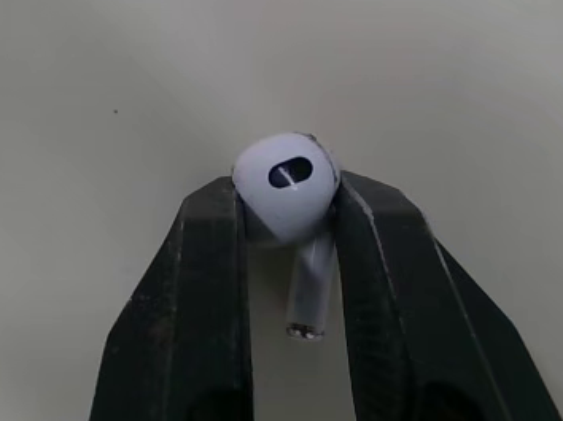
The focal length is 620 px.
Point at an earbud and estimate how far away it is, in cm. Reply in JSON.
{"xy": [285, 173], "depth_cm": 9.2}
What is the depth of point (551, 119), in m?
0.110
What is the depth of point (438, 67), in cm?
11.2
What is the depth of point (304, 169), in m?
0.092
